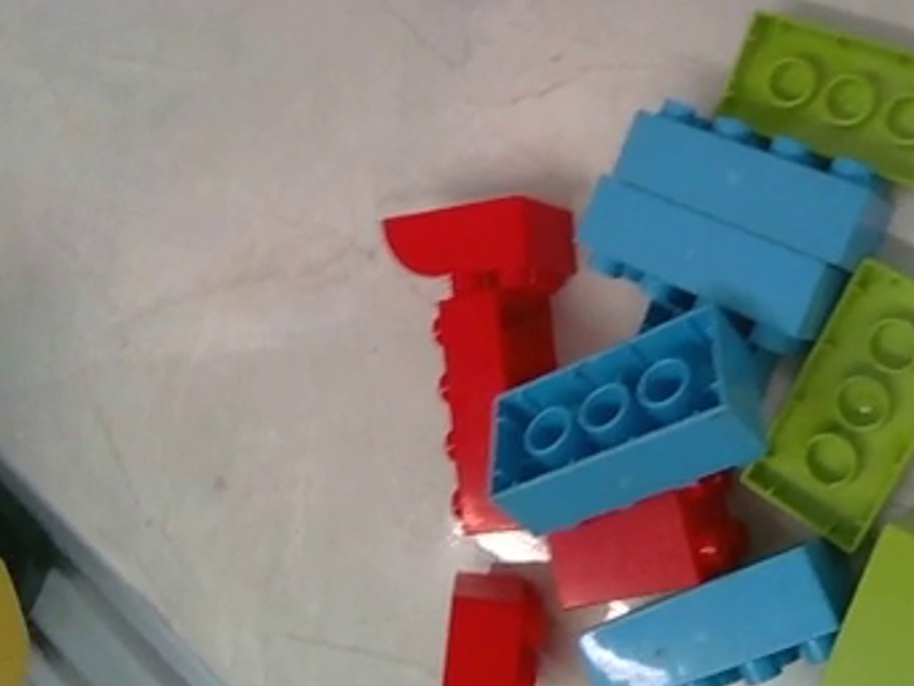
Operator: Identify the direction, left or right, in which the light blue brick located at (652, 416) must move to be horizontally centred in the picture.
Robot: left
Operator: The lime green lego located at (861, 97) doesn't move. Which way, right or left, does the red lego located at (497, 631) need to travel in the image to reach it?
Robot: right
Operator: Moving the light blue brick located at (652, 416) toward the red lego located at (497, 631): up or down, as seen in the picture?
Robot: down
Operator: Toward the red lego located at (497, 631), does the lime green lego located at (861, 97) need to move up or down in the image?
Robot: down
